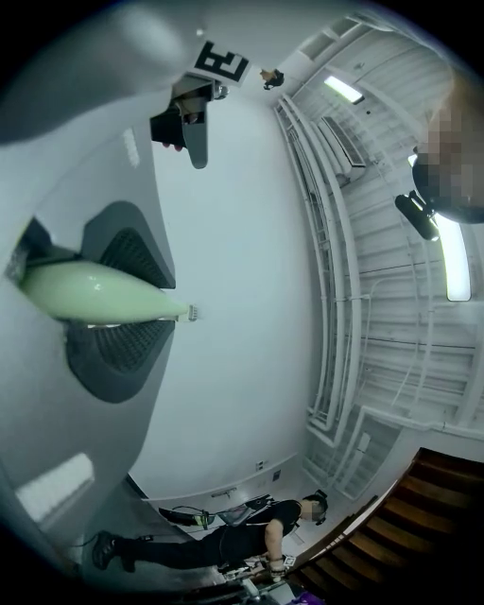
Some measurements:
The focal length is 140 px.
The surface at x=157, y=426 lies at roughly 2.6 feet from the camera.
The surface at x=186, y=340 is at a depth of 3.1 feet.
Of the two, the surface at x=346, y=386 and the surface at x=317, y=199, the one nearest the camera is the surface at x=346, y=386.
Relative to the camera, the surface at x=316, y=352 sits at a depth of 5.0 feet.
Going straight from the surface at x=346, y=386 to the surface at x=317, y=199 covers 7.1 feet.
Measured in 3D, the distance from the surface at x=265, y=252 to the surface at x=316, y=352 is 4.1 feet.
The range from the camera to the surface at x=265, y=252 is 4.1 feet.
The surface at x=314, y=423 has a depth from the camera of 4.5 feet.
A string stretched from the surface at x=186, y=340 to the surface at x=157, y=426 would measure 2.4 feet.
